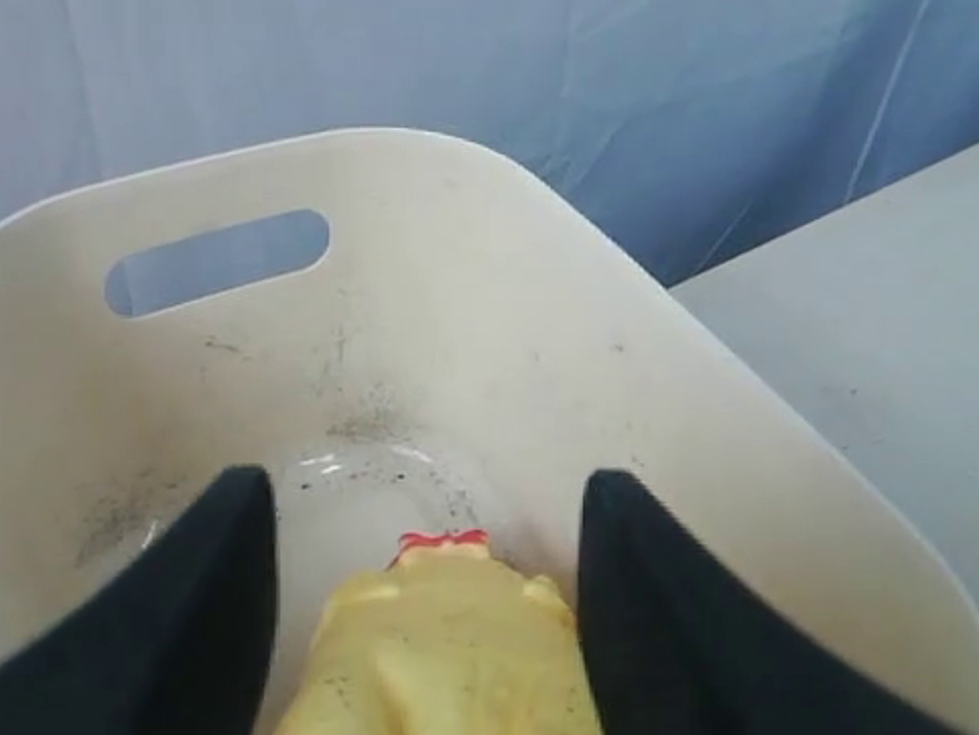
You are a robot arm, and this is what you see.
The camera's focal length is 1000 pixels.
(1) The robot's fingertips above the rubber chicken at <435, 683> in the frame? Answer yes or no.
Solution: Yes.
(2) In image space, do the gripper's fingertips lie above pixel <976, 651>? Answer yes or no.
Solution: Yes.
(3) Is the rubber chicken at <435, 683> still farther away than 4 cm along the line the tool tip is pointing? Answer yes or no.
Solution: yes
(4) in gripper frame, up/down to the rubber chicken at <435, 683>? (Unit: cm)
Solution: I'd say 9.2 cm down.
